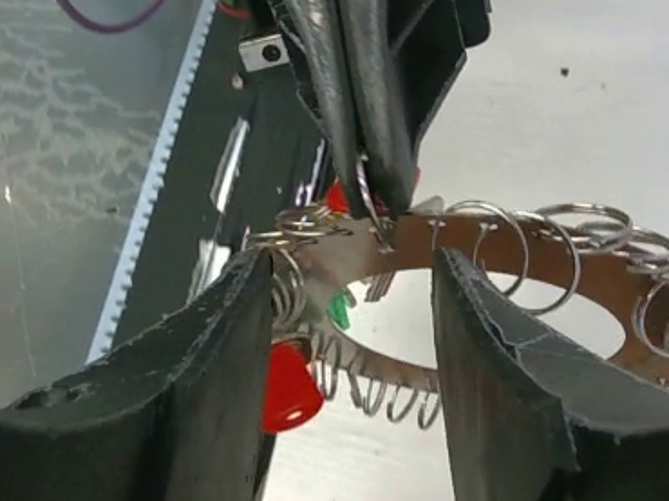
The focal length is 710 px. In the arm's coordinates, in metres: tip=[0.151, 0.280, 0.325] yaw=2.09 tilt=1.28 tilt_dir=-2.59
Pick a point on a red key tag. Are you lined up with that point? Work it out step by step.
Red key tag: at (295, 397)
Where the gripper would land if it went straight down: (422, 400)
Gap right in the image ~ -0.025 m
Gap up in the image ~ -0.021 m
Image right, in the arm's axes = (cos(yaw), sin(yaw)) = (cos(2.09), sin(2.09)) = (-0.496, 0.868)
Image up, in the arm's axes = (-sin(yaw), cos(yaw)) = (-0.868, -0.496)
Move = gap right * image right + gap up * image up = -0.025 * (-0.496, 0.868) + (-0.021) * (-0.868, -0.496) = (0.031, -0.011) m
Target = tip + move = (0.151, 0.280) + (0.031, -0.011) = (0.182, 0.269) m
Length of the move = sqrt(0.031**2 + (-0.011)**2) = 0.033 m
Lined up (within 0.02 m)? 0.033 >= 0.02, so no
